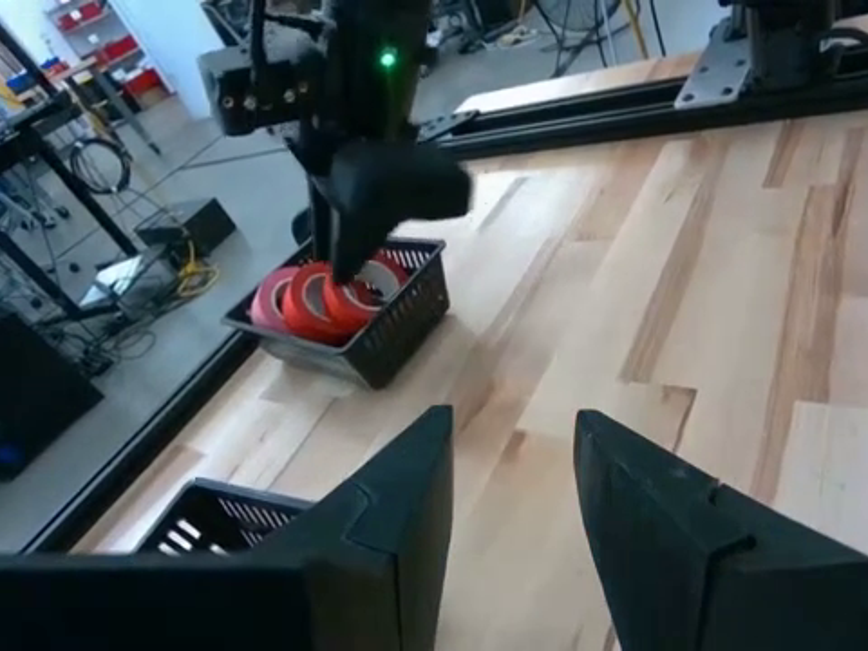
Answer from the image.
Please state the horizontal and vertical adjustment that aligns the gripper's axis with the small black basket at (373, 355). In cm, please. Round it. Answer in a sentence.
The sideways and vertical offset from the gripper's axis to the small black basket at (373, 355) is 7 centimetres to the left and 9 centimetres down.

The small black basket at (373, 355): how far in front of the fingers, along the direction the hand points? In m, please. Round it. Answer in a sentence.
Ignoring sideways offset, the small black basket at (373, 355) is ahead of the fingertips along the approach axis by 0.25 metres.

